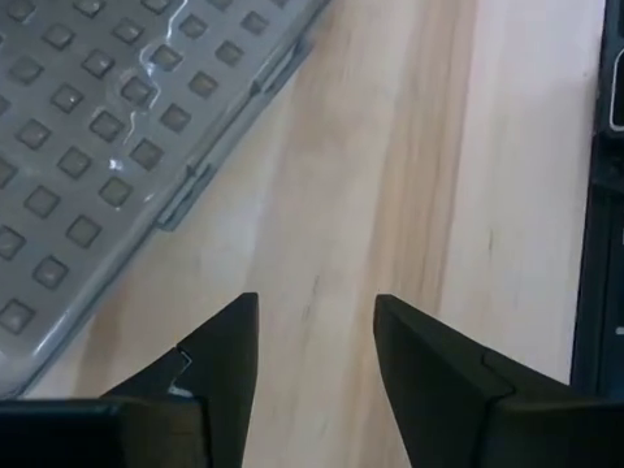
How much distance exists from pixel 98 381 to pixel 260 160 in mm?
98

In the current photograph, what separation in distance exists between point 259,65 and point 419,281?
108 millimetres

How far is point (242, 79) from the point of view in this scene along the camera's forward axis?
0.166 metres

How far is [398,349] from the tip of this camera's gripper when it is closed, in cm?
2.7

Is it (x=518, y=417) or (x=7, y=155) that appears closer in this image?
(x=518, y=417)

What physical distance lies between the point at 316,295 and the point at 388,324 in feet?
0.221

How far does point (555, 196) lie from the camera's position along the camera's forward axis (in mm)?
197

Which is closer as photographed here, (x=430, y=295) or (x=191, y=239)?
(x=191, y=239)

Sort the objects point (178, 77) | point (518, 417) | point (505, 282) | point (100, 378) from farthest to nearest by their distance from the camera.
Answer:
point (505, 282) → point (178, 77) → point (100, 378) → point (518, 417)

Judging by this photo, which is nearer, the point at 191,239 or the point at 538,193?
the point at 191,239

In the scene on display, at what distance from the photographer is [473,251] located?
0.593 ft

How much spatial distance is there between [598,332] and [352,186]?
0.408 feet

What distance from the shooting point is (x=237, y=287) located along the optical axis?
15.2 cm

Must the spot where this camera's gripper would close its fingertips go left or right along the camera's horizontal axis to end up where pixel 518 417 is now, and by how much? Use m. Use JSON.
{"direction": "right", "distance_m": 0.024}

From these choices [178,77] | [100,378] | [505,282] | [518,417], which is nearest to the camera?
[518,417]

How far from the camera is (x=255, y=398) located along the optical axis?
0.486ft

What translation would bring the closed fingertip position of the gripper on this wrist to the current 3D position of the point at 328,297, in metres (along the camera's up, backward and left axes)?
(-0.004, -0.051, -0.004)

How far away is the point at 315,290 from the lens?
160 mm

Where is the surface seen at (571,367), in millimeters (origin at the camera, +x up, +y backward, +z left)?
(-56, -184, -109)

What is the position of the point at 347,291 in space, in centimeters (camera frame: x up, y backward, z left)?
(-2.2, -16.3, -1.3)

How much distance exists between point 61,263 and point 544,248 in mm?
193

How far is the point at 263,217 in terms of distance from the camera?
0.159 metres

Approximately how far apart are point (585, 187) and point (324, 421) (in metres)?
0.158

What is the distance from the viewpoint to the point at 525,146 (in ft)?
0.647

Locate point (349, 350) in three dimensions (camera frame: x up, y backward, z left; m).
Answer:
(-0.044, -0.160, -0.014)

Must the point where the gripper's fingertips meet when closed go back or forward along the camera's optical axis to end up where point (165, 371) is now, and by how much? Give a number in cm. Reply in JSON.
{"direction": "back", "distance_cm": 4.5}

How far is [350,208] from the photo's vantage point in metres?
0.169
